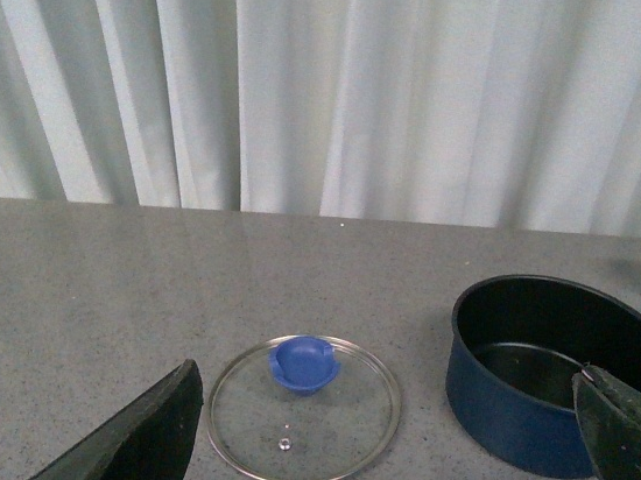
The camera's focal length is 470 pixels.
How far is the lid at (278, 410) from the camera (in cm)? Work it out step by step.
Physical size ≈ 16.5 cm
Endpoints: (209, 410), (400, 410)
Apparent size = 400 - 209 = 191 px
Depth = focal length * physical size / apparent size = 470 * 16.5 / 191 = 40.6 cm
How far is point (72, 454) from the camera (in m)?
0.071
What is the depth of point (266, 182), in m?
0.710
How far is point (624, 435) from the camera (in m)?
0.084
